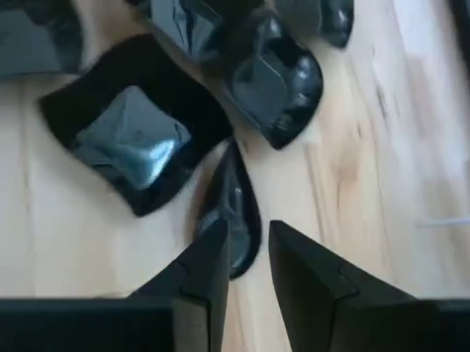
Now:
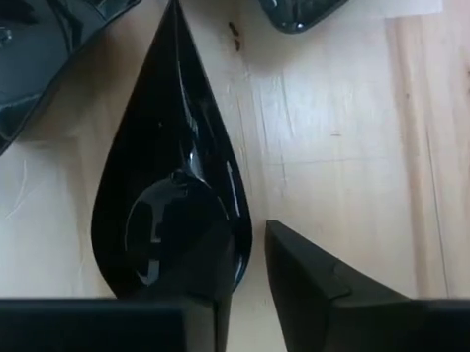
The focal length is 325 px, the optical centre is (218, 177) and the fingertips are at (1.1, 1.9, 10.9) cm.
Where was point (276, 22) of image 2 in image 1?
[272, 145]
